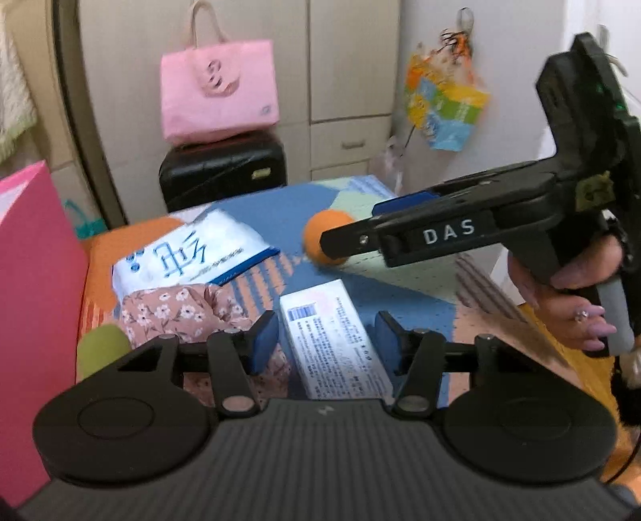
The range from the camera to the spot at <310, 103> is 91.5 cm.
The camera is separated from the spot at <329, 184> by 33.6 cm.
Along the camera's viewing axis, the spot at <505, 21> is 45.8 cm out.
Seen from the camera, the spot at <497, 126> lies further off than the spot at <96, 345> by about 48.7 cm.
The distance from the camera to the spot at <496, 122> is 61.3 cm.
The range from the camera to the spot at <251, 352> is 9.7 cm.
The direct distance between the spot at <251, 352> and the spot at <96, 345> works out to 11.1 cm.
